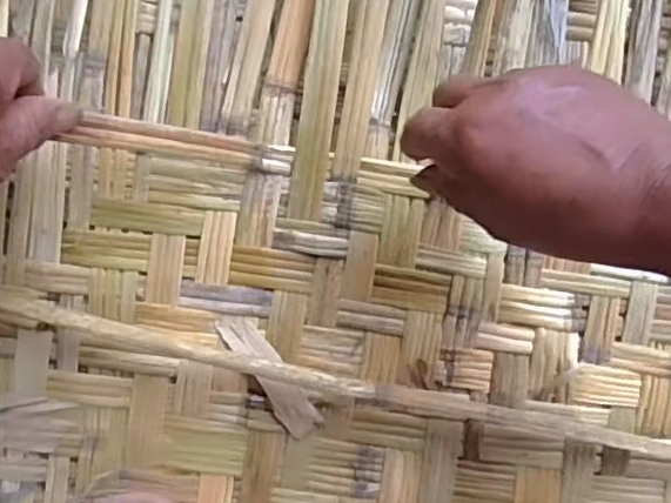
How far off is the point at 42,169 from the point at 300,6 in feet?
0.572

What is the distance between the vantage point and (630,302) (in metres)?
0.410

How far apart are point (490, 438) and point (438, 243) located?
0.410ft

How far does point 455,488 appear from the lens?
41.2cm

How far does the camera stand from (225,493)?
40.6 centimetres

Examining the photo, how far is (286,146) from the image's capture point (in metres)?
0.392

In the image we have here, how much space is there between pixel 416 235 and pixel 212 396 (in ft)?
0.515

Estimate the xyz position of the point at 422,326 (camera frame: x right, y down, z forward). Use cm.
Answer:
(5.3, 4.6, 41.0)

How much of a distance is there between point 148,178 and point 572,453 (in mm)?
307

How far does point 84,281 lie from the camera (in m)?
0.389

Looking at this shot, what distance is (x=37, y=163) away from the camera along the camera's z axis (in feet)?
1.238

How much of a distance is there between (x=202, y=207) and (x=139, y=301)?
0.067 metres

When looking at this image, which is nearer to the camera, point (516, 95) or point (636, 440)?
point (516, 95)

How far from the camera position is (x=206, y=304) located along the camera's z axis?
0.401 m

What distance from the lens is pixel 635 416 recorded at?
416 mm

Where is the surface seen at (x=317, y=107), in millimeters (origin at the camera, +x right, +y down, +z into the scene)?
(-10, -83, 388)

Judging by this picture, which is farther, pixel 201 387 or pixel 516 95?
pixel 201 387

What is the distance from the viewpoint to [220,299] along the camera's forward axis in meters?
0.401

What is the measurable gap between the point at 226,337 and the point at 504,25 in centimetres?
24.8

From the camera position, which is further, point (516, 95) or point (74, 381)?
point (74, 381)

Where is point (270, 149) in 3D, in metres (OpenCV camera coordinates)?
(-0.038, -0.059, 0.390)
